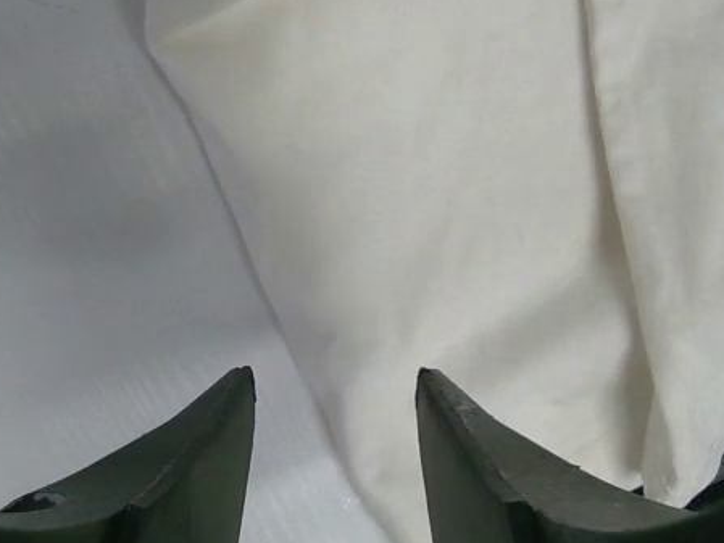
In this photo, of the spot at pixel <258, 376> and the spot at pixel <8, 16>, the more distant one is the spot at pixel <258, 376>.
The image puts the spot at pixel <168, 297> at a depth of 17.1 centimetres.
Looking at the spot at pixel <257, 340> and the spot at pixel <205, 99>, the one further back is the spot at pixel <257, 340>.
